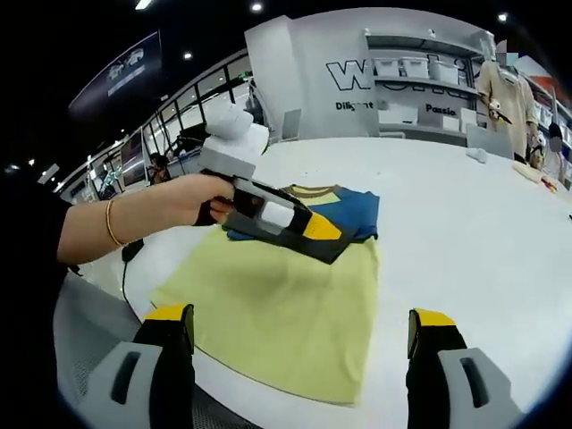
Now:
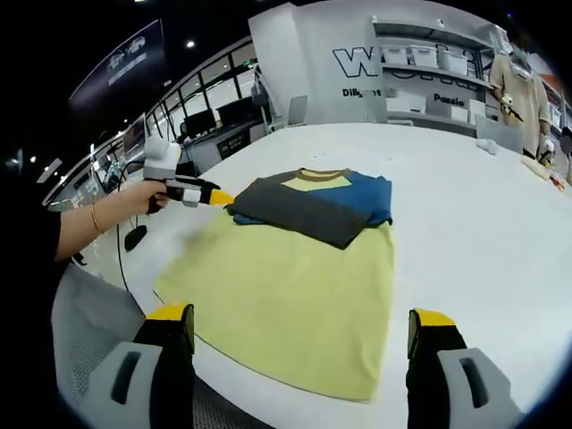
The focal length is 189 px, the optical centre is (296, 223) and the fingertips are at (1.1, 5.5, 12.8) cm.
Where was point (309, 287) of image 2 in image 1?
[297, 299]
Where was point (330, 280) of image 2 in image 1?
[317, 292]
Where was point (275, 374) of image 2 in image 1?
[264, 378]
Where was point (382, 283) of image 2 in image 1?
[366, 296]
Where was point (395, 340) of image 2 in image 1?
[378, 347]
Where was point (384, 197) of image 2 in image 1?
[371, 212]
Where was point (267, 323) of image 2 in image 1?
[258, 332]
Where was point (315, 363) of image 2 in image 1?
[302, 368]
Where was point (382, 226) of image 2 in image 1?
[368, 241]
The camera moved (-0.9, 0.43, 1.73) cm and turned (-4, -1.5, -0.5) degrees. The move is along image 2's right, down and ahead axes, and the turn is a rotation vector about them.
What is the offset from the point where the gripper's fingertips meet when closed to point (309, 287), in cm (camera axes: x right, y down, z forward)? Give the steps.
Match in image 1: (297, 299)
Lens distortion: small
With the camera's turn undone = (297, 299) rotated by (4, 1.5, 0.5) degrees = (301, 284)
Parallax in x = 301 - 309 = -8 px, too small to triangulate
Depth ≈ 21.9 cm
Right of the camera ≈ 1.6 cm
Down from the camera ≈ 7.7 cm
Offset = (right, down, depth) - fingertips = (1.6, 7.7, 21.9) - (1.1, 5.5, 12.8) = (0.5, 2.2, 9.1) cm
Is that point where the fingertips would close? no
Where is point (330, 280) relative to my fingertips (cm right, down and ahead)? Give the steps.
Match in image 1: (317, 292)
Lens distortion: small
With the camera's turn undone = (317, 292) rotated by (4, 1.5, 0.5) degrees = (321, 278)
Parallax in x = 321 - 330 = -9 px, too small to triangulate
Depth ≈ 22.1 cm
Right of the camera ≈ 4.1 cm
Down from the camera ≈ 6.9 cm
Offset = (right, down, depth) - fingertips = (4.1, 6.9, 22.1) - (1.1, 5.5, 12.8) = (3.0, 1.4, 9.3) cm
Is that point where the fingertips would close? no
